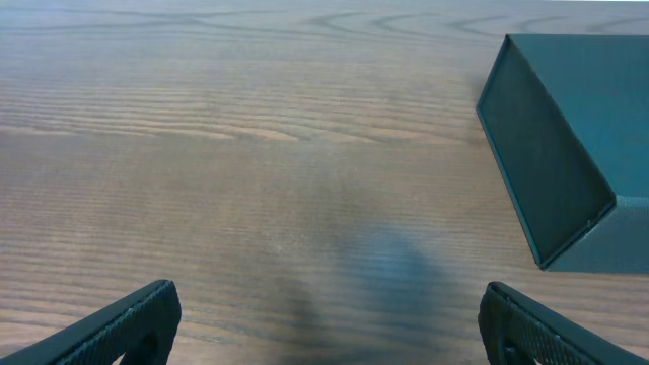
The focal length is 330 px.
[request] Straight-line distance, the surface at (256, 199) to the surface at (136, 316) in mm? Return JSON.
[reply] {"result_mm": 193}
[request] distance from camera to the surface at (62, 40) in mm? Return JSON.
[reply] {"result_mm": 439}
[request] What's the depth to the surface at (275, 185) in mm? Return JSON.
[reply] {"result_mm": 277}
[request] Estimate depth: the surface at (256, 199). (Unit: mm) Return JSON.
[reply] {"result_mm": 268}
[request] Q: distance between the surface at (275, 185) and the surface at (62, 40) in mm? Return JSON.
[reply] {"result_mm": 403}
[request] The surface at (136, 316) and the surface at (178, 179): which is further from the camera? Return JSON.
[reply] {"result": "surface at (178, 179)"}
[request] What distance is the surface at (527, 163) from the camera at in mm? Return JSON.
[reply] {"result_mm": 247}
